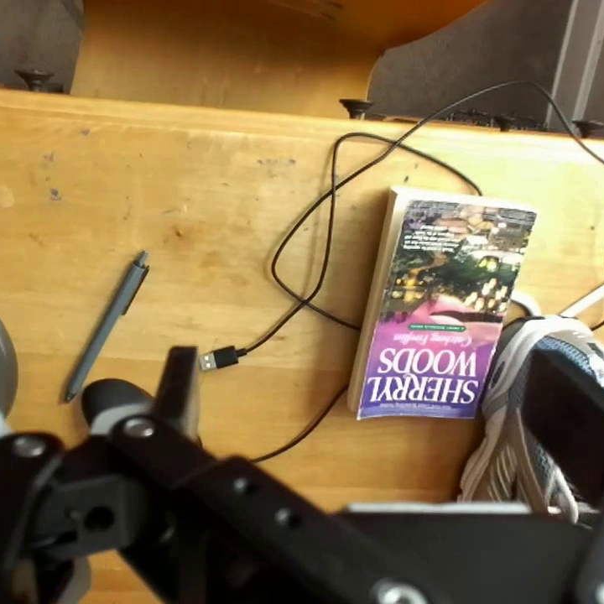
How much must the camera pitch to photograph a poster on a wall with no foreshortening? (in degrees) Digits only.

68

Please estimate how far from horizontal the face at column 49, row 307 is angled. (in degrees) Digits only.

0

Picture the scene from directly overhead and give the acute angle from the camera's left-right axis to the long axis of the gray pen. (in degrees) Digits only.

57

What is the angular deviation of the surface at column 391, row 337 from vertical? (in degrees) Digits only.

79

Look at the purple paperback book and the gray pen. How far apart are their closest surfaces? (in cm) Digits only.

16.2

